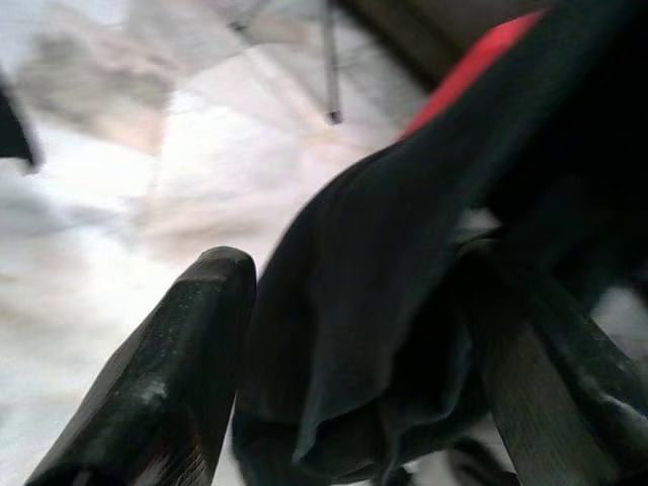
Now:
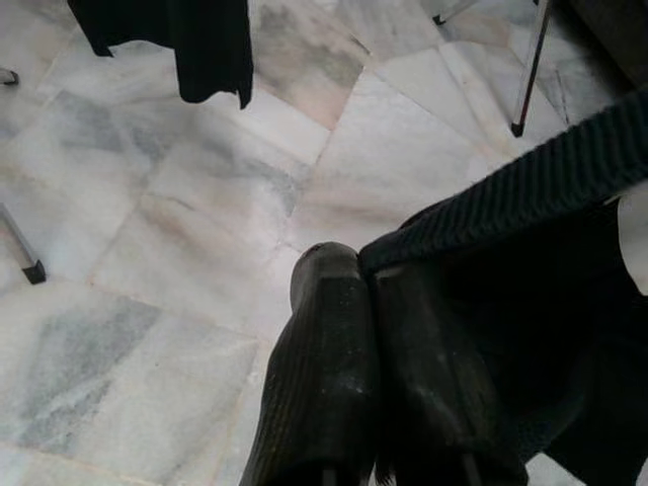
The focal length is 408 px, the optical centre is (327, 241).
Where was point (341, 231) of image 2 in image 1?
[194, 255]
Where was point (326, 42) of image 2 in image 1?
[125, 64]
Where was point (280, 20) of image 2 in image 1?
[65, 49]
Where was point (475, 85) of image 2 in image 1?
[287, 83]
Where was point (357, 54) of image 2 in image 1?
[164, 72]
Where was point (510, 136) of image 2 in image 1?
[331, 123]
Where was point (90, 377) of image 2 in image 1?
out of view
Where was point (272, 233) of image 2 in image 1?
[120, 279]
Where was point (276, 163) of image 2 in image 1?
[104, 204]
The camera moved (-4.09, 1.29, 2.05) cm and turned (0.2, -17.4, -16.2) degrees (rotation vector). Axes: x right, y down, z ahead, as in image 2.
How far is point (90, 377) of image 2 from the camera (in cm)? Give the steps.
In image 1: out of view, so can't triangulate
Estimated depth ≈ 64.3 cm
